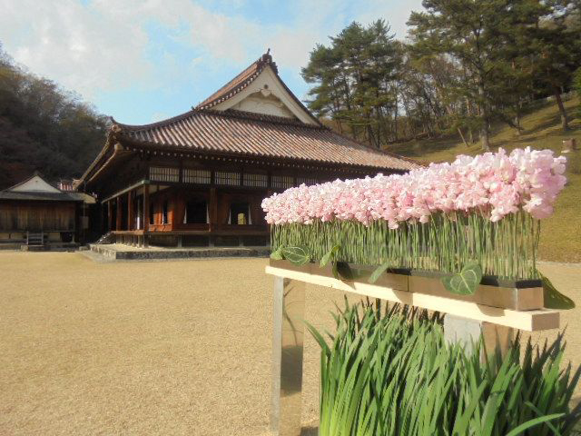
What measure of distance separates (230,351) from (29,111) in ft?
139

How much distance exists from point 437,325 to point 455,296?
0.83 ft

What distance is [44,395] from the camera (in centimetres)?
296

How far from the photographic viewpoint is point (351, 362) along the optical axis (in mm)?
1780

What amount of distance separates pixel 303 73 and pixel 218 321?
37.1m

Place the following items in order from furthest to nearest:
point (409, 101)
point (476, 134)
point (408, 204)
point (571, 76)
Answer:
point (409, 101) > point (476, 134) > point (571, 76) > point (408, 204)

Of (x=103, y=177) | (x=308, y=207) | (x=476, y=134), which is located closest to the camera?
(x=308, y=207)

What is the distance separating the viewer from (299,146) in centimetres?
1609

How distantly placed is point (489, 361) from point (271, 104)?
17.9 metres

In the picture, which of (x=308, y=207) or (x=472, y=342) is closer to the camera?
(x=472, y=342)

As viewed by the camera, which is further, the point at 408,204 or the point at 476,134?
the point at 476,134

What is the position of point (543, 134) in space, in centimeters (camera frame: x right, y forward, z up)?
(1756, 2825, 577)

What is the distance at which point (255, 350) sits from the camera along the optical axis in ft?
13.3

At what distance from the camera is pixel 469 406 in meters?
1.20

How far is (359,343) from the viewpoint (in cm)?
184

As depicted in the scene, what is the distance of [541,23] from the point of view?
1264 inches

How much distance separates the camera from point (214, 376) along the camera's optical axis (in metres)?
3.35

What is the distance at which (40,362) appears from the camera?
3639 mm

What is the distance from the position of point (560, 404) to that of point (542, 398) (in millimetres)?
102

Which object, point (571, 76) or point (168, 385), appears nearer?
point (168, 385)

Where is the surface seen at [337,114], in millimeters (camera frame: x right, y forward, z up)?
(4141, 36031, 9127)

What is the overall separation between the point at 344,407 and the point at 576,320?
204 inches

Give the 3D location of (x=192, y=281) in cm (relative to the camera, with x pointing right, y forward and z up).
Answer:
(-203, 845, -131)
